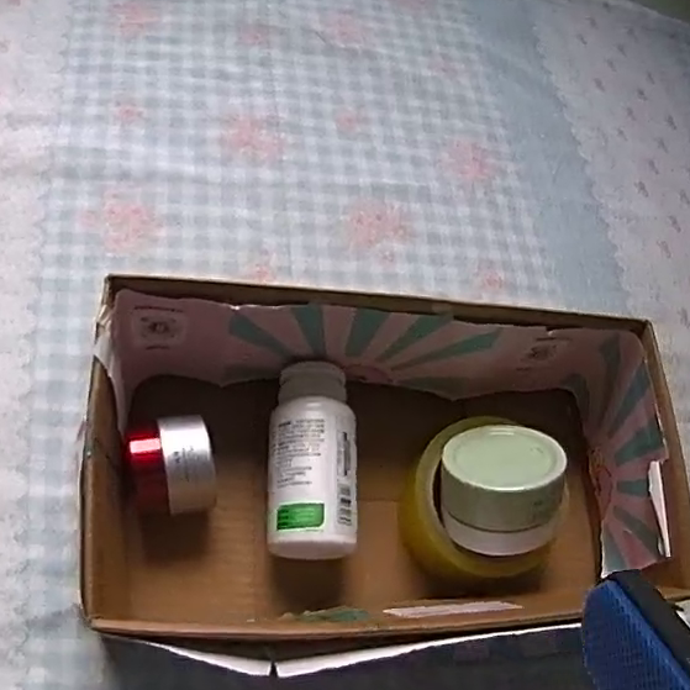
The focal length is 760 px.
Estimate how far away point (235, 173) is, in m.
0.524
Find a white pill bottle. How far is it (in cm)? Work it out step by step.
Pixel: (311, 433)
Edge pixels: (312, 361), (312, 558)
Size in the image = 558 - 361 = 197 px
Actual size ≈ 11.1 cm
Distance = focal length * actual size / size in the image = 760 * 11.1 / 197 = 42.8 cm
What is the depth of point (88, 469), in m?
0.329
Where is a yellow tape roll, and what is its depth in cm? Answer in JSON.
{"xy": [421, 528], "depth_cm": 40.4}
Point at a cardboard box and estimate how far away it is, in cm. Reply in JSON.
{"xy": [194, 584], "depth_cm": 40.5}
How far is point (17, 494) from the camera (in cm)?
41.2
